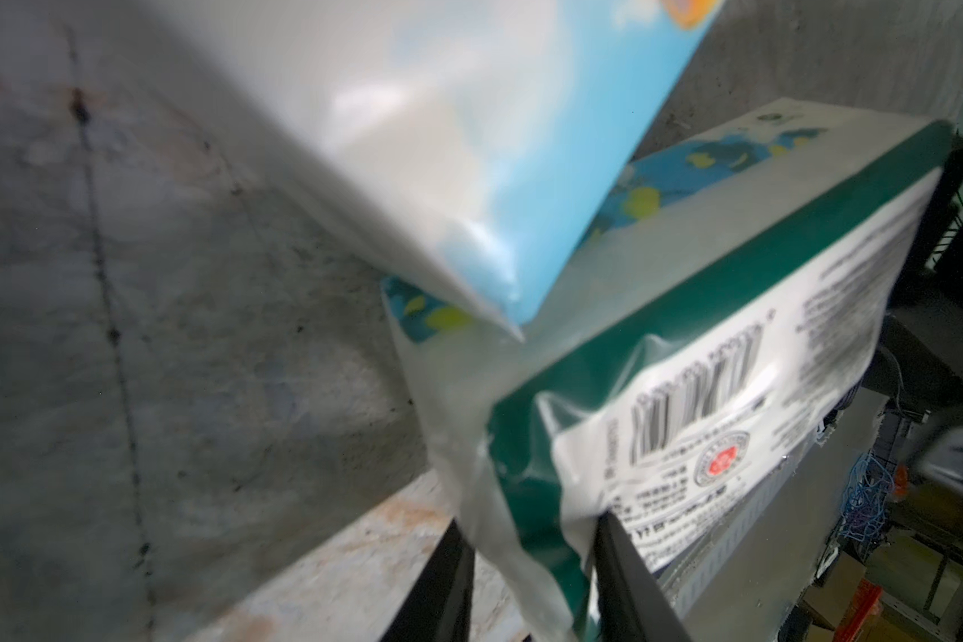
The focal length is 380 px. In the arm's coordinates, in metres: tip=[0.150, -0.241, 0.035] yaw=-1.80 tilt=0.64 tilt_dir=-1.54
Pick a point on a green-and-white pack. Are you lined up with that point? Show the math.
Green-and-white pack: at (703, 330)
Going straight down, the gripper lands at: (528, 525)
Offset right in the image ≈ 0.024 m
Offset up in the image ≈ 0.051 m
Image right, in the arm's axes = (cos(yaw), sin(yaw)) = (cos(-1.80), sin(-1.80)) = (-0.227, -0.974)
Image up, in the arm's axes = (-sin(yaw), cos(yaw)) = (0.974, -0.227)
Move = offset right × image right + offset up × image up = 0.024 × (-0.227, -0.974) + 0.051 × (0.974, -0.227) = (0.044, -0.035) m
Target = tip + move = (0.150, -0.241) + (0.044, -0.035) = (0.194, -0.276) m
Length of the move = √(0.044² + (-0.035)²) = 0.056 m
Lined up (within 0.02 m)? 0.056 ≥ 0.02, so no
